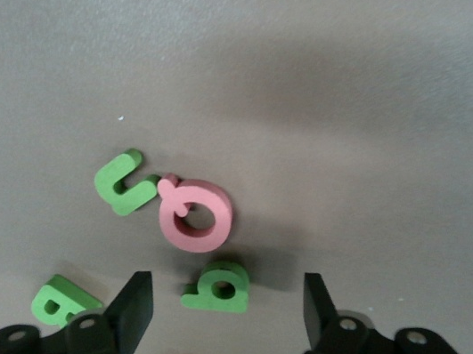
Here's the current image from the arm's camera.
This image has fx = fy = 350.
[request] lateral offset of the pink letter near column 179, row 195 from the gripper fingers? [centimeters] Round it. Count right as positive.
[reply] -2
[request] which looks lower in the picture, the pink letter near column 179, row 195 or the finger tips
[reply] The finger tips
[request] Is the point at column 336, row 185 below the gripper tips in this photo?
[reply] No
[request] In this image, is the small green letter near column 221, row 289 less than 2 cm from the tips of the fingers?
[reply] Yes
